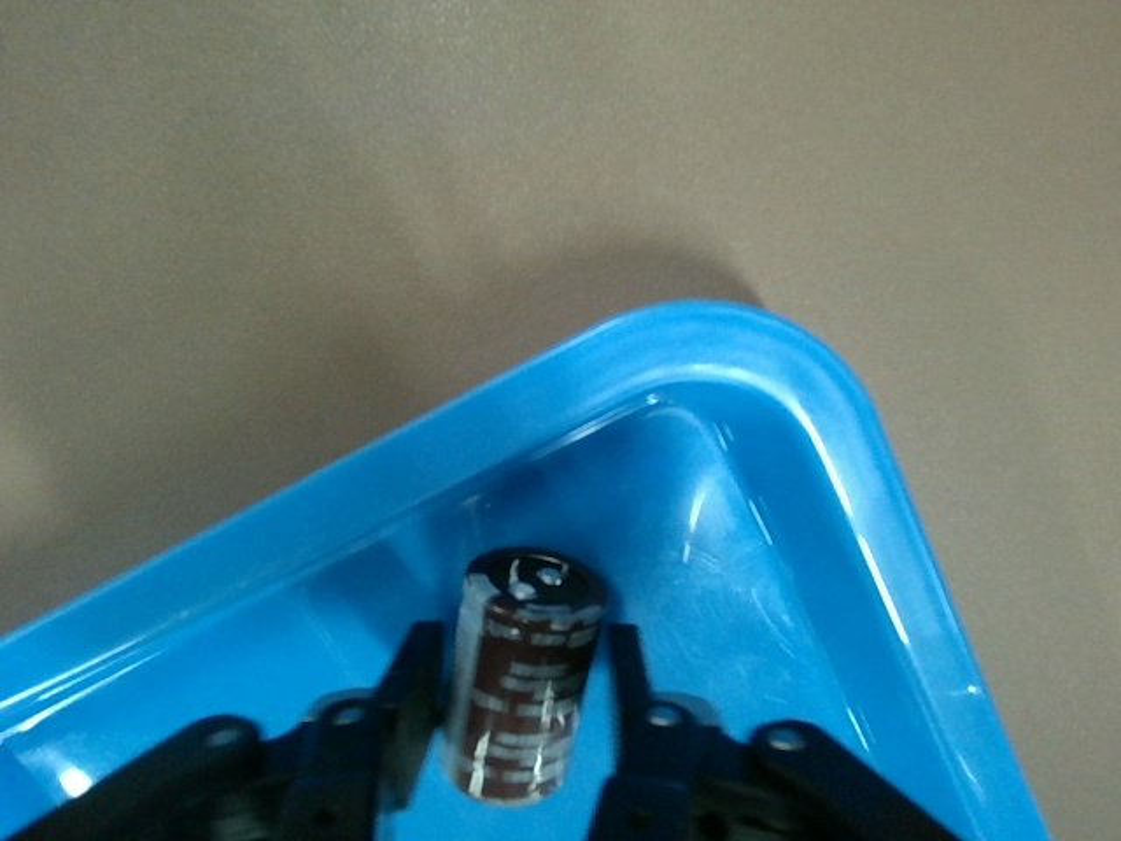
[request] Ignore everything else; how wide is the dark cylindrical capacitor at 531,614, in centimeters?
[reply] 2.6 cm
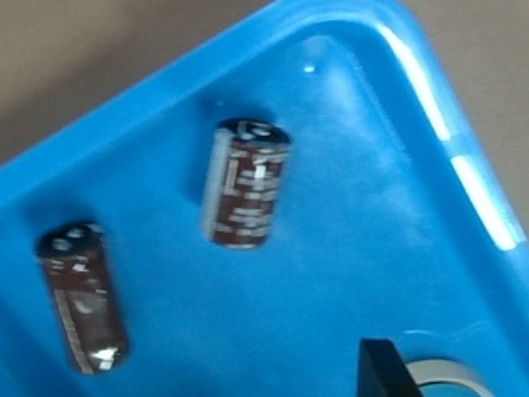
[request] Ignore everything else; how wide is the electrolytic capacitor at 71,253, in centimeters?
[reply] 2.4 cm
